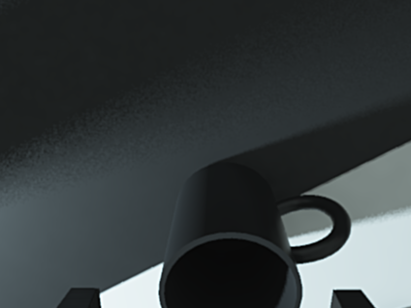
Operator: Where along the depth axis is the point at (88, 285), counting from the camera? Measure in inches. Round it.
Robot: 13
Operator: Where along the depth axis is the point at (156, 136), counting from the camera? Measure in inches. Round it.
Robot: 11
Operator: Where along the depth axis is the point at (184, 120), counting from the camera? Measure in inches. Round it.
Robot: 11
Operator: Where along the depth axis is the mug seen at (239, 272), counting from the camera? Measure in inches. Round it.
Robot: 11
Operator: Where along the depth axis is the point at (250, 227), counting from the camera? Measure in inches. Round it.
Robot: 8
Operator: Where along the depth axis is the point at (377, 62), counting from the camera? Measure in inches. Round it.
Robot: 10
